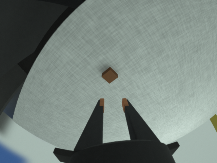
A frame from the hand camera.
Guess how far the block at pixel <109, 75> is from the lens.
234 millimeters
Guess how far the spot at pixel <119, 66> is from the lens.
236 millimeters
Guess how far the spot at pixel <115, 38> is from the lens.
196 millimeters
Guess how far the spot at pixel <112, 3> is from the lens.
151 millimeters
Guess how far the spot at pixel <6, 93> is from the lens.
784 millimeters
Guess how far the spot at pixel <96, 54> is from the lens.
218 millimeters
